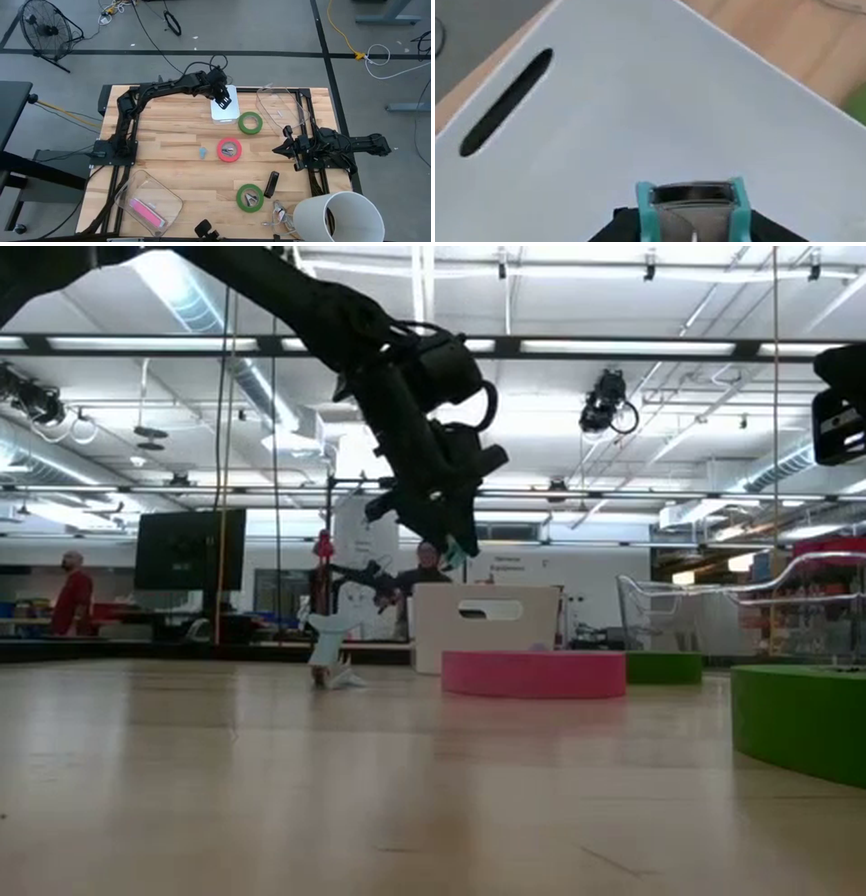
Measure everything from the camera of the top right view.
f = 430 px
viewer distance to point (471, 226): 19.9 centimetres.
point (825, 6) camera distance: 27.4 centimetres.
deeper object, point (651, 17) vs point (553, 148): Point (553, 148).
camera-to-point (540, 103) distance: 19.8 centimetres.
